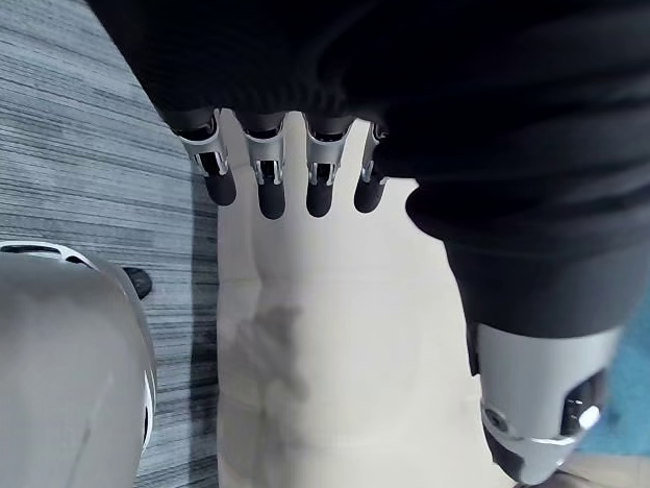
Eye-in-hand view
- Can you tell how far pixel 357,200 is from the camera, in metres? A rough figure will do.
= 0.17
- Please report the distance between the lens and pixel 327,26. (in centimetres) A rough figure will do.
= 5
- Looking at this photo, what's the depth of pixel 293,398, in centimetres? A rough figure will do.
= 39
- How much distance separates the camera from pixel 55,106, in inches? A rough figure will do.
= 21
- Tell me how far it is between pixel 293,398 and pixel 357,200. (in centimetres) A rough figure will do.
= 32
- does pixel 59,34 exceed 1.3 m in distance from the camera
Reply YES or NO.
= NO.
